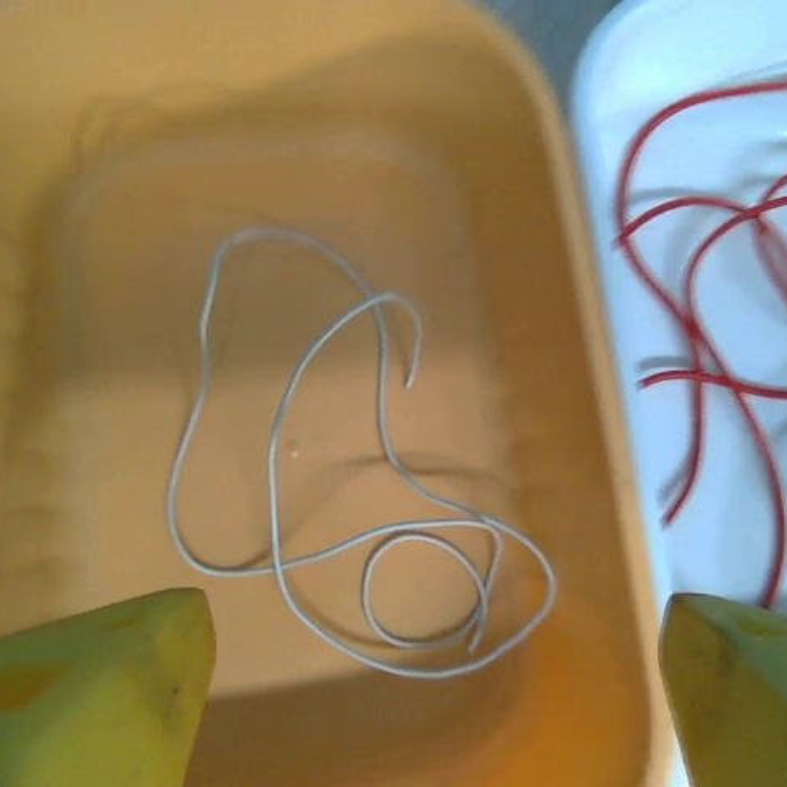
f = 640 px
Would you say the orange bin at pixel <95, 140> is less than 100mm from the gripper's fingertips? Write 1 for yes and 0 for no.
0
